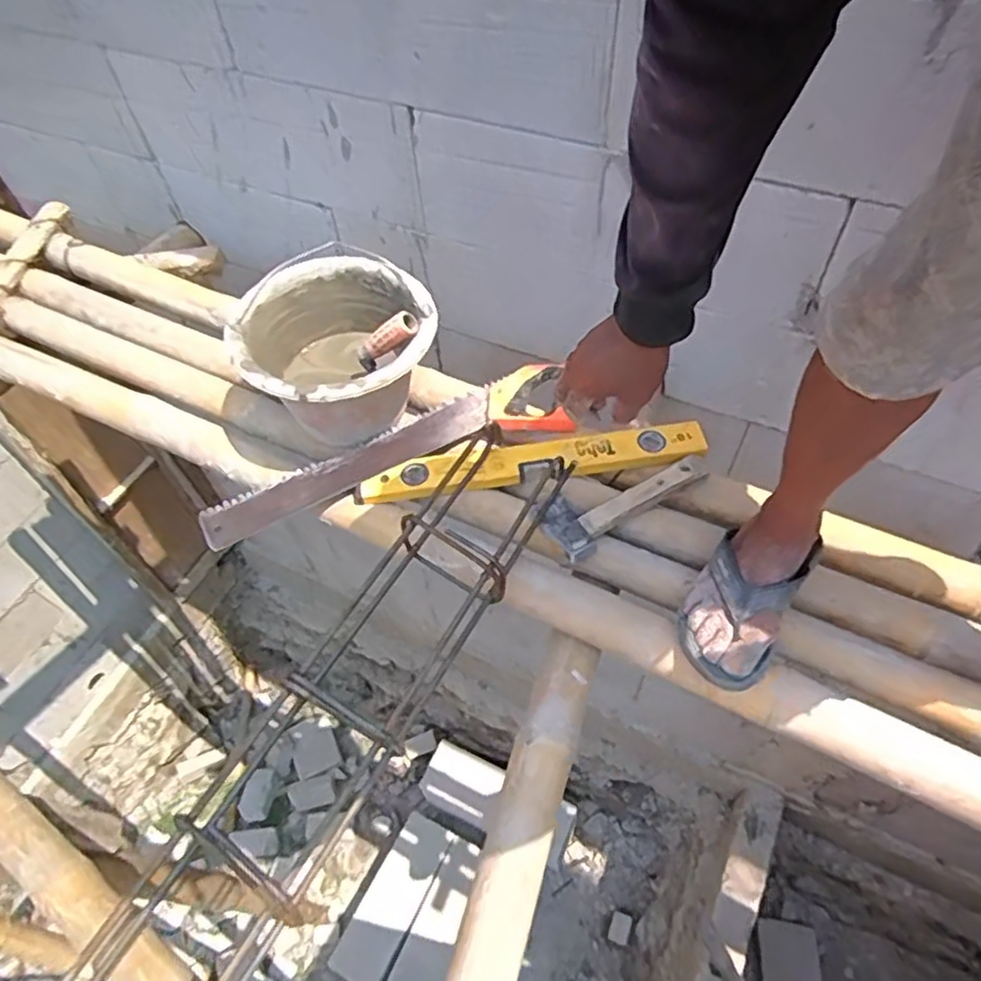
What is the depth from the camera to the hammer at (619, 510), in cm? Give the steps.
Edge pixels: (559, 550), (697, 458)
Real size parallel to the image plane ≈ 21.1 cm
Size in pixels = √((697 - 559)² + (550 - 458)²) = 166 px
Focal length ≈ 660 px
Depth = focal length × real size / size in pixels = 660 × 21.1 / 166 = 83.9 cm
